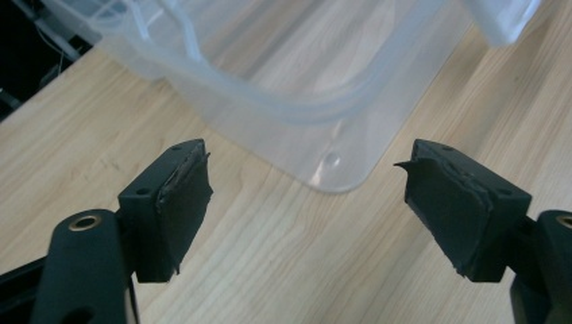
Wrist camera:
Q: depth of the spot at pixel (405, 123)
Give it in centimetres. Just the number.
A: 22.3
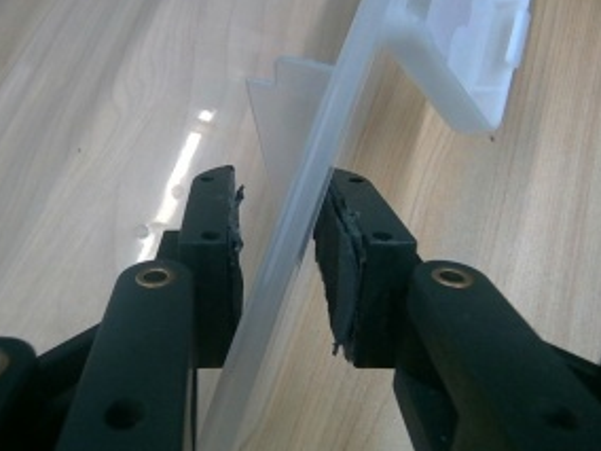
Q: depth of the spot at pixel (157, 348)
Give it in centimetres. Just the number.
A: 6.0
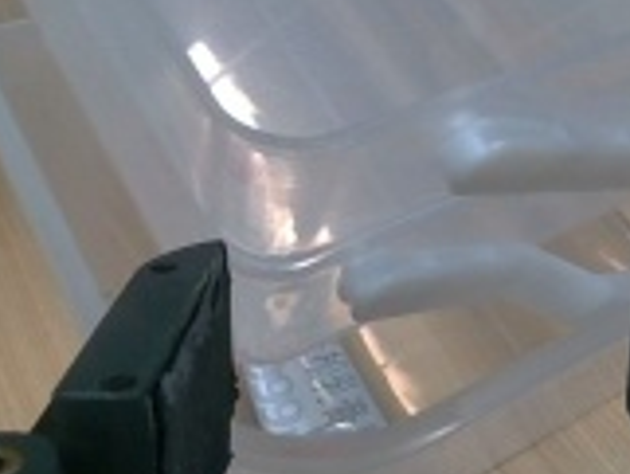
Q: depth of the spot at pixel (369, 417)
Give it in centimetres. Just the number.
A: 22.8
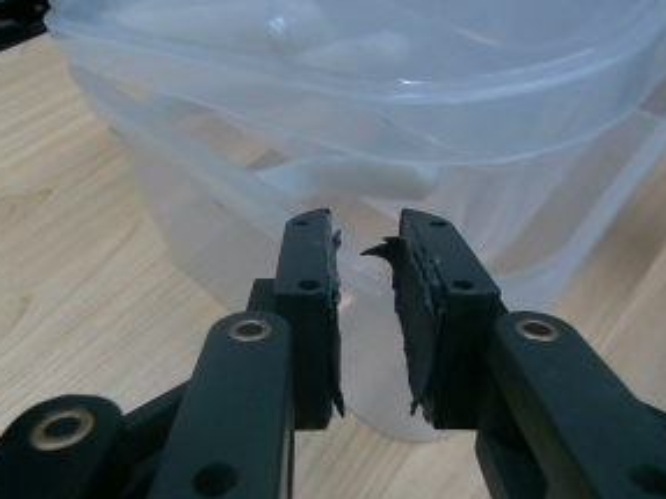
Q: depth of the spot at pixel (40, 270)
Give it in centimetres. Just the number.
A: 24.7
